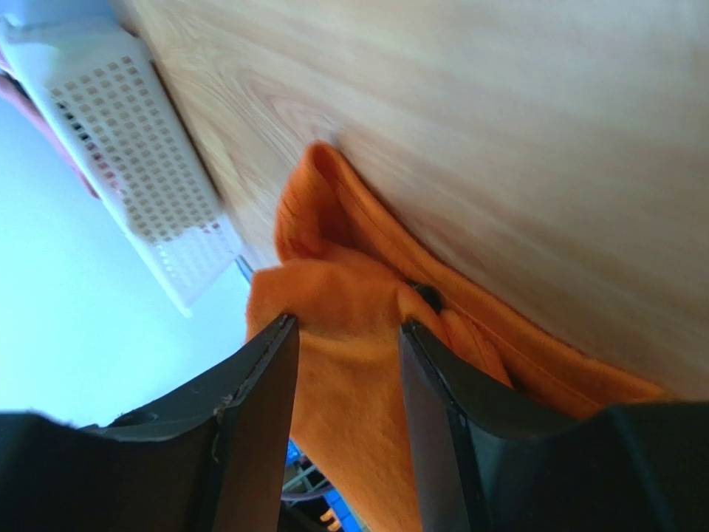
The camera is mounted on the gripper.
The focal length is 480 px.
Operator: in the picture how much farther away the spot at pixel <213, 241> is than the basket near <144, 166>
Tell me briefly.
Robot: About 9.5 centimeters.
Operator: Camera distance of the spot at pixel <634, 247>? Tell me briefly.
Robot: The spot at pixel <634, 247> sits about 7.7 centimeters away.
Operator: What is the distance between the spot at pixel <244, 256> and the basket near <144, 166>, measured point to point? Tell me briefly.
Robot: It comes to 26.4 centimeters.
Operator: Which has the larger distance to the camera, the spot at pixel <39, 86> or the spot at pixel <1, 437>? Tell me briefly.
Robot: Farther: the spot at pixel <39, 86>
Operator: What distance separates the spot at pixel <244, 256> from the camera? Tell me briefly.
Robot: Depth: 72.5 centimeters.
Operator: Which one is closer to the lens, the spot at pixel <583, 371> or the spot at pixel <601, 27>, in this image? Tell me briefly.
Robot: Pretty sure it's the spot at pixel <601, 27>.
